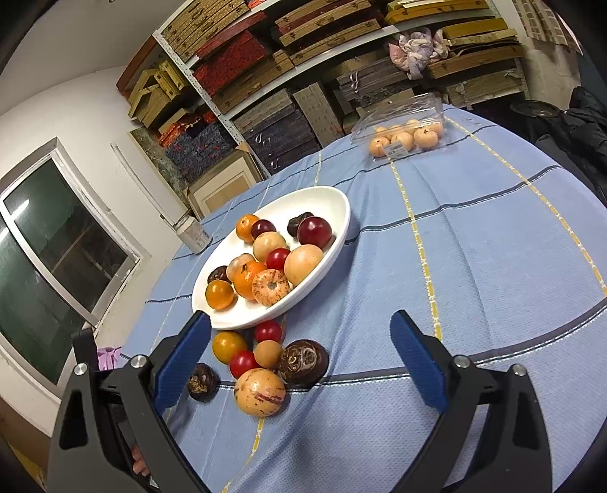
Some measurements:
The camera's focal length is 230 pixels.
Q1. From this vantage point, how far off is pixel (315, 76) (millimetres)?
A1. 1082 millimetres or so.

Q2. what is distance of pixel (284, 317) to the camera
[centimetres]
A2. The depth is 24.2 centimetres.

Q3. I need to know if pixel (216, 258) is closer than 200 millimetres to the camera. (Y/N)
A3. N

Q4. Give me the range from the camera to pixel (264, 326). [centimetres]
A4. Around 21.7 centimetres.

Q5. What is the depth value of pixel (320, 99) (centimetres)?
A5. About 112.5 centimetres from the camera.

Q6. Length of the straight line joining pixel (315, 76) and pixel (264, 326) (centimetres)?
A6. That's roughly 139.2 centimetres.

